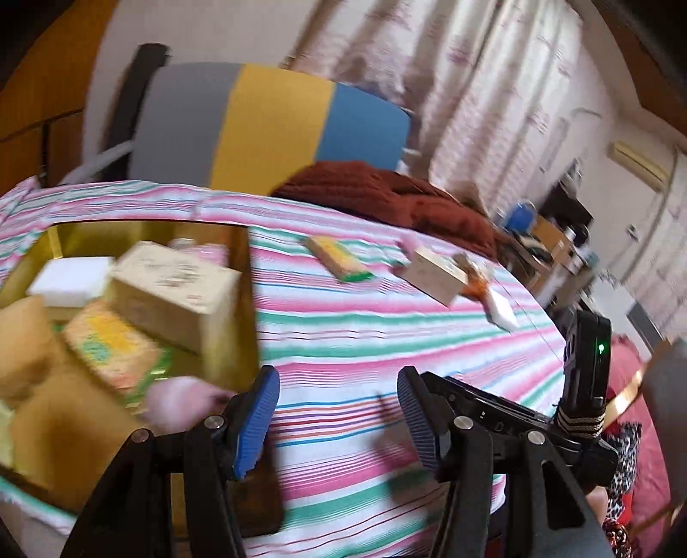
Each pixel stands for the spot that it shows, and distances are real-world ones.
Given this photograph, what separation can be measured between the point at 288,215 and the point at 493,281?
1.673 feet

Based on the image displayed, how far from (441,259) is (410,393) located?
1.175ft

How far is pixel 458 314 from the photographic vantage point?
1.297 feet

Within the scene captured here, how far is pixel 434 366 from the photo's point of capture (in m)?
0.283

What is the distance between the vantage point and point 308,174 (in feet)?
1.883

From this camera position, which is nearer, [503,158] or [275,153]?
[275,153]

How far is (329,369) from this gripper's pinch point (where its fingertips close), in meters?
0.104

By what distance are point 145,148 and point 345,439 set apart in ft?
3.648

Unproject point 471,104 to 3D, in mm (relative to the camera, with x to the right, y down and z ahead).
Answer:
(657, -960, 901)

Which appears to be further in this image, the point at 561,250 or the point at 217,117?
the point at 561,250

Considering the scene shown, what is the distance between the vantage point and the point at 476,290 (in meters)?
0.438

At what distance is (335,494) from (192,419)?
106 millimetres

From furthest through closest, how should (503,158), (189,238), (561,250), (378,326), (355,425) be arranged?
1. (561,250)
2. (503,158)
3. (378,326)
4. (189,238)
5. (355,425)

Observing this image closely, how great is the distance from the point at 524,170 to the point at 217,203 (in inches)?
72.54

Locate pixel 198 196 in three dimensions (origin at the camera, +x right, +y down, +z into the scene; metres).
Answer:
(-0.238, -0.176, 0.381)

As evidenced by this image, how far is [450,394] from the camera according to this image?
0.169 metres

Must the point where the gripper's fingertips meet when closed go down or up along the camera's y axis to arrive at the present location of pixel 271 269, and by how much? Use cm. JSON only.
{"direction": "up", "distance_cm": 7.2}

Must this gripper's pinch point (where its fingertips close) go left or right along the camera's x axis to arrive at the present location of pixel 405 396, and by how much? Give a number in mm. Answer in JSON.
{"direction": "right", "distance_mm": 29}

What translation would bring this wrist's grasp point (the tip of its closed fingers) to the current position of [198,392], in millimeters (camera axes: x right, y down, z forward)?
(-80, 19, 1)

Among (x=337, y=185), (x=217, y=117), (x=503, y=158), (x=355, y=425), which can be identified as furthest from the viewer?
(x=503, y=158)

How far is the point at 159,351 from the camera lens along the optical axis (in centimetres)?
15.9

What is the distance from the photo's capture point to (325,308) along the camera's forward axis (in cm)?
29.6

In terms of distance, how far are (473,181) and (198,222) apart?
1.384 meters

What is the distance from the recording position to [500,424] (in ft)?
0.385

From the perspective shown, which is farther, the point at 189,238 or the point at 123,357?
the point at 189,238

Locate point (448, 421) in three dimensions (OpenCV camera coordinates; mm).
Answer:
(37, 41, 76)

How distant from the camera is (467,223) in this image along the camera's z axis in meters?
0.655
